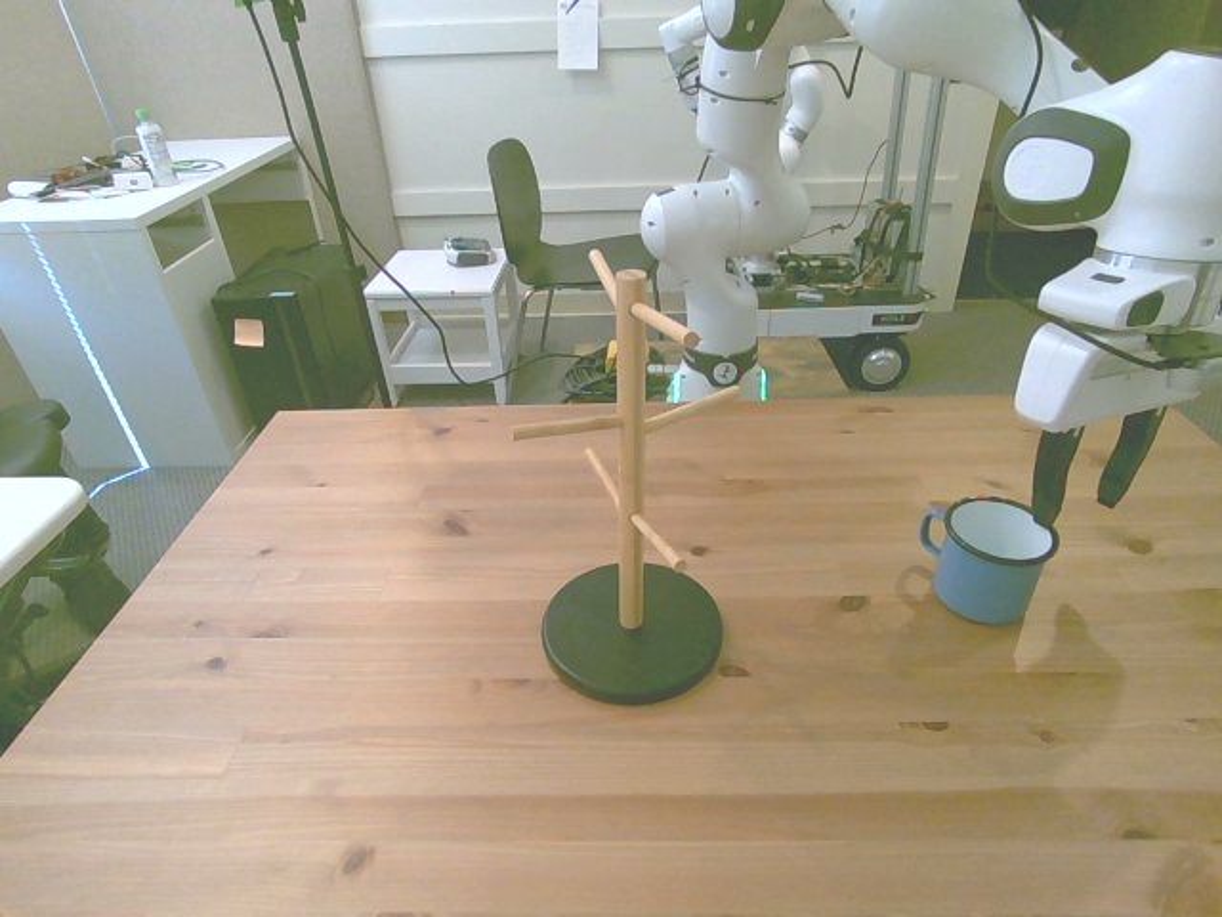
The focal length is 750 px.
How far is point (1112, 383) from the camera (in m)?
0.563
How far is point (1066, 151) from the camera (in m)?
0.548
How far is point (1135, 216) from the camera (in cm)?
53.2
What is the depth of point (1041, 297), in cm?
55.6
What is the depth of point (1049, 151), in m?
0.560
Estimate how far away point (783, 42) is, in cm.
82.4
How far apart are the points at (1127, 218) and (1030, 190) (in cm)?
7.1
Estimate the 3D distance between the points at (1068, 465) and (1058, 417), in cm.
6.6
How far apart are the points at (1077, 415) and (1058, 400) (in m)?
0.032
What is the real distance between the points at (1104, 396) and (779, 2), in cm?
49.4
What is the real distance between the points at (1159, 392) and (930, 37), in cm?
36.2
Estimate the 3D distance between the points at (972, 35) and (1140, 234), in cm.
26.2
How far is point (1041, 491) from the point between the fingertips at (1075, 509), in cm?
5.7
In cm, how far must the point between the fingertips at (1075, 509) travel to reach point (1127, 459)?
5.9
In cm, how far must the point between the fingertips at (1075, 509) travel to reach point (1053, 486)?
6.4
